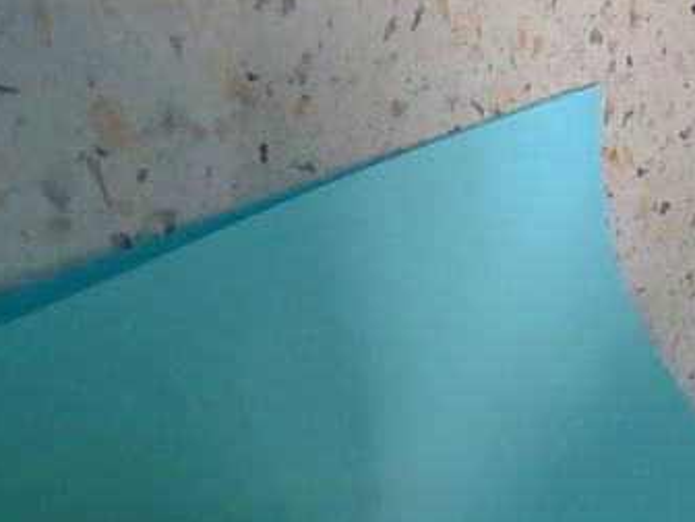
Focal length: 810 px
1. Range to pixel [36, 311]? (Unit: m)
Estimated at 0.068 metres.
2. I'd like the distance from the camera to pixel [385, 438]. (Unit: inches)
About 3.9 inches from the camera.
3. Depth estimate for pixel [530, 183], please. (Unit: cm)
Estimated at 11.1 centimetres.
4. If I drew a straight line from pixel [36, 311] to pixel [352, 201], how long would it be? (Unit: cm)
Roughly 3.6 centimetres in a straight line.
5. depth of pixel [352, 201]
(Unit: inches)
Close to 3.5 inches.
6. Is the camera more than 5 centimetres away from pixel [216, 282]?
Yes
